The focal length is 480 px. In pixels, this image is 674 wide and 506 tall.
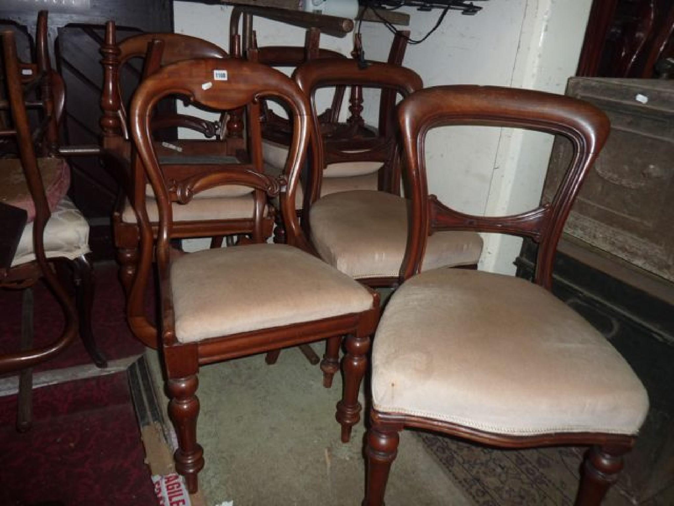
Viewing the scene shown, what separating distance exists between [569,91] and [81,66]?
1.91 metres

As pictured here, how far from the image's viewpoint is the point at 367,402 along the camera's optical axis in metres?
1.57

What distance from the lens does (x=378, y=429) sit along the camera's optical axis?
931 millimetres

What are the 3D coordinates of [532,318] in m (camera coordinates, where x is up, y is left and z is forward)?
(-0.14, -0.41, 1.00)

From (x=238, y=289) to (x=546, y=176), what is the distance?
100cm

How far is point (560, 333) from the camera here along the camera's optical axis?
966 millimetres

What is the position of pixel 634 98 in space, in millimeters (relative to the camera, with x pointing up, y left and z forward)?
(375, -720, 1169)

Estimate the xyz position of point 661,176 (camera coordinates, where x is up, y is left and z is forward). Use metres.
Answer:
(0.18, -0.76, 1.13)

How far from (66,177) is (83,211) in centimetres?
99

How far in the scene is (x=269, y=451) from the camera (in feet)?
4.51

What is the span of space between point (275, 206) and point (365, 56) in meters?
1.13

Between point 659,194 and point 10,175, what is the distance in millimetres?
1697

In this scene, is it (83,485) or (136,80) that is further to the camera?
(136,80)

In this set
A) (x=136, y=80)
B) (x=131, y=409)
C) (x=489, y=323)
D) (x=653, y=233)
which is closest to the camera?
(x=489, y=323)

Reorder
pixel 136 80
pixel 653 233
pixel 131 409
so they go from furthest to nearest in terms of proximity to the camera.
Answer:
pixel 136 80
pixel 131 409
pixel 653 233

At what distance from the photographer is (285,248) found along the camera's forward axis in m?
1.30

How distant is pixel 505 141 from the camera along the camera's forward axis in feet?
5.13

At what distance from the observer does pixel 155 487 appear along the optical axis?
125 cm

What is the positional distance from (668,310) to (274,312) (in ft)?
2.95

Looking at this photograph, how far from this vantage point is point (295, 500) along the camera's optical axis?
4.05 feet

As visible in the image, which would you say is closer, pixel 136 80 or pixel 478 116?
pixel 478 116

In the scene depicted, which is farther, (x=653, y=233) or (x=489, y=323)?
(x=653, y=233)

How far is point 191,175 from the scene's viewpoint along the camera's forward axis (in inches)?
52.5
